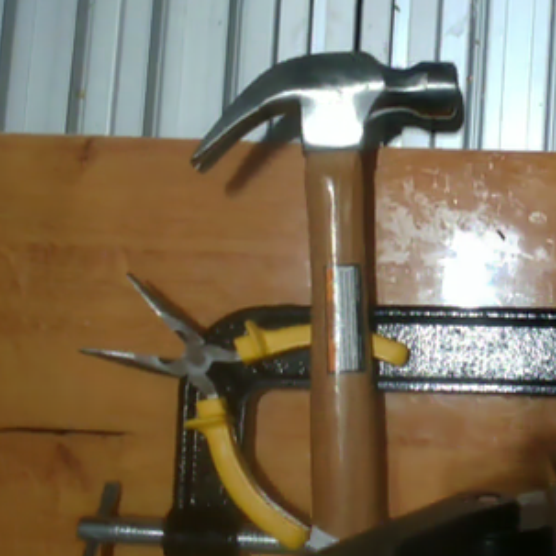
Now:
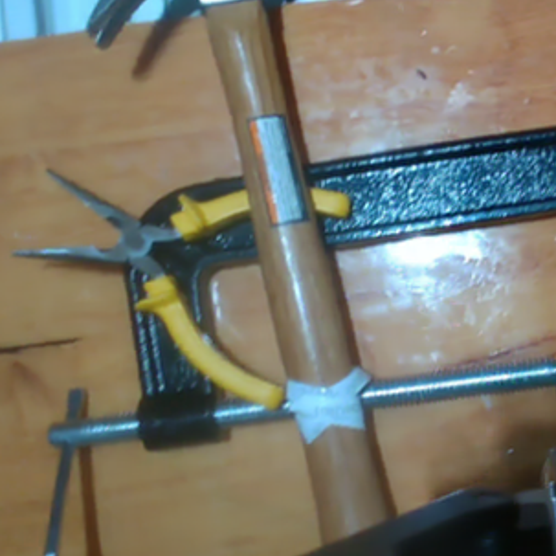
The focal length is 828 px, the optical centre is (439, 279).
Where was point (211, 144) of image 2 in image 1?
[287, 267]
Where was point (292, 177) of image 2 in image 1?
[357, 326]
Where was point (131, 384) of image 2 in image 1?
[164, 489]
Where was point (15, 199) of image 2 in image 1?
[92, 287]
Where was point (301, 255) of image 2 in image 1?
[351, 407]
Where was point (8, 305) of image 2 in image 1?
[65, 388]
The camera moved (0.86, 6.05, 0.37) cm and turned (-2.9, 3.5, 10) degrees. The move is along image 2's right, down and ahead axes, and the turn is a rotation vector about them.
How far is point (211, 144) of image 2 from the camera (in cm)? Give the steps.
Same point in image 1: (287, 267)
Lens distortion: small
With the camera's turn undone = (287, 267) rotated by (2.9, -3.5, -10) degrees = (231, 256)
Shift in y = 256 - 144 = 112 px
Pixels from centre = 256 - 279 = -23 px
Depth = (focal length · move down - pixels from centre · move ahead) / shift = (828 · 6.05 - (-23) · 0.37) / 112 = (5009.4 - (-8.51)) / 112 = 5017.91 / 112 = 44.8 cm
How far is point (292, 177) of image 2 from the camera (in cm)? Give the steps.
Same point in image 1: (357, 326)
Lens distortion: small
With the camera's turn undone = (357, 326) rotated by (2.9, -3.5, -10) degrees = (312, 302)
Shift in y = 302 - 177 = 125 px
Pixels from centre = 302 - 279 = 23 px
Depth = (focal length · move down - pixels from centre · move ahead) / shift = (828 · 6.05 - 23 · 0.37) / 125 = (5009.4 - 8.51) / 125 = 5000.89 / 125 = 40.0 cm
